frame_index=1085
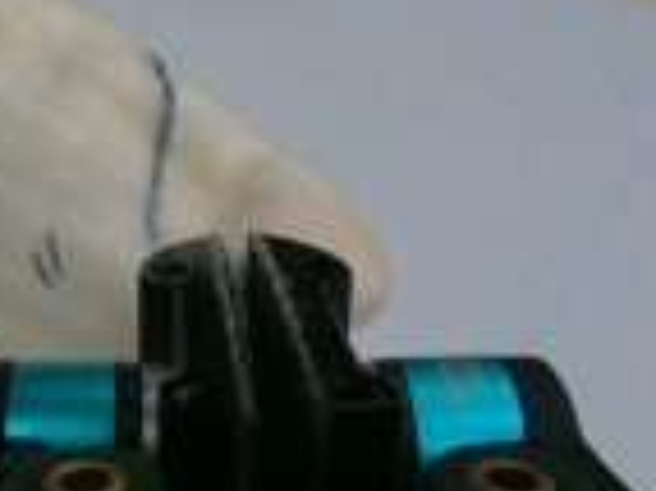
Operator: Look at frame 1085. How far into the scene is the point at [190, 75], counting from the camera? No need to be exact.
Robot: The point at [190, 75] lies at roughly 247 mm from the camera.
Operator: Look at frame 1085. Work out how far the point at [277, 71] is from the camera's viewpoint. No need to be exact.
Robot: The point at [277, 71] appears at a camera distance of 253 mm.
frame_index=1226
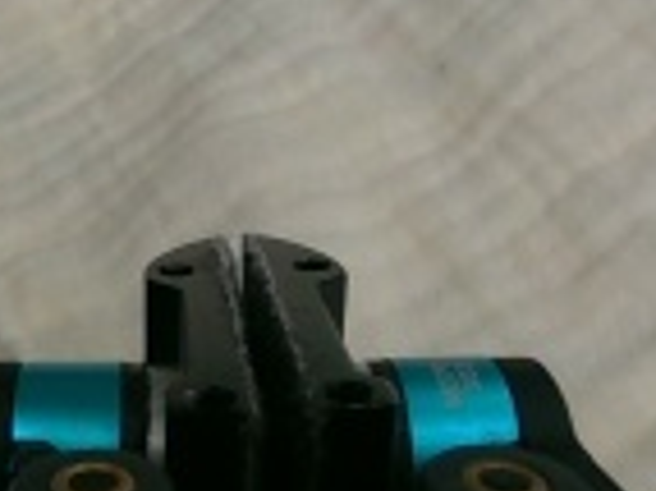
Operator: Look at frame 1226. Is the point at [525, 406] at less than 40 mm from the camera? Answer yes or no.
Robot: no
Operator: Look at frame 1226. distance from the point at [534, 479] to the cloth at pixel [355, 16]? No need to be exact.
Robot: From the point at [534, 479] to the cloth at pixel [355, 16] it is 136 mm.
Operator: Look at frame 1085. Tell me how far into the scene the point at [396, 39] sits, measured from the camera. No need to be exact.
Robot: The z-distance from the camera to the point at [396, 39] is 269 mm.
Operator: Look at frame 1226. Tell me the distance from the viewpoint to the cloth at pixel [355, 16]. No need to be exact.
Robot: Measured from the camera, the cloth at pixel [355, 16] is 195 mm away.
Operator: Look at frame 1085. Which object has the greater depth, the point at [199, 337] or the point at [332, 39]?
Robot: Between the point at [199, 337] and the point at [332, 39], the one lying at greater depth is the point at [332, 39].
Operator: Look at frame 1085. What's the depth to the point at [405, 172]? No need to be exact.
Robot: Seen from the camera, the point at [405, 172] lies at a depth of 234 mm.
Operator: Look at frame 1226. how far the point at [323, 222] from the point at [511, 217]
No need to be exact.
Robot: The 3D distance between the point at [323, 222] and the point at [511, 217] comes to 30 mm.
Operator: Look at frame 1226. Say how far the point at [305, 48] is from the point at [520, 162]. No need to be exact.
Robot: From the point at [305, 48] to the point at [520, 162] it is 44 mm.
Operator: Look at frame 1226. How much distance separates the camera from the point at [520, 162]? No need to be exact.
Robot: The distance from the camera to the point at [520, 162] is 175 mm.
